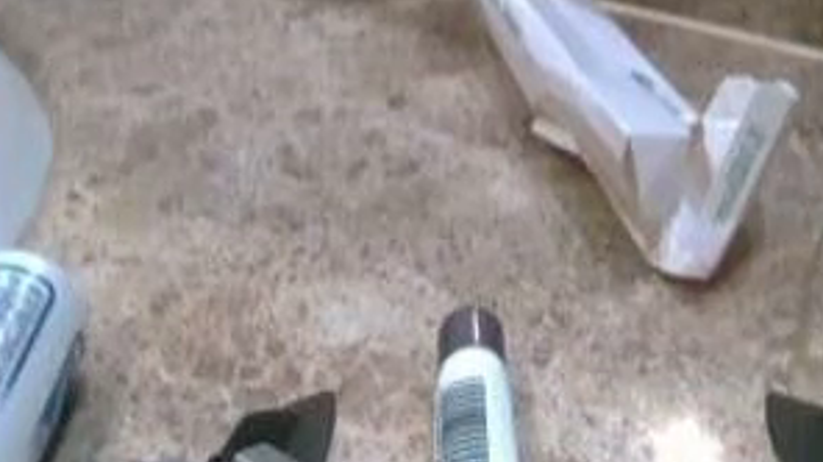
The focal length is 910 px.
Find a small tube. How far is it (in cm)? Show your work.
Location: (474, 418)
Edges: (434, 416), (512, 411)
Apparent size = √((512 - 434)² + (416 - 411)²) = 78 px
Actual size ≈ 2.1 cm
Distance from the camera = focal length · actual size / apparent size = 910 · 2.1 / 78 = 24.5 cm
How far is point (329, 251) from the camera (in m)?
0.327
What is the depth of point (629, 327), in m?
0.294
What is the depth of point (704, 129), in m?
0.310
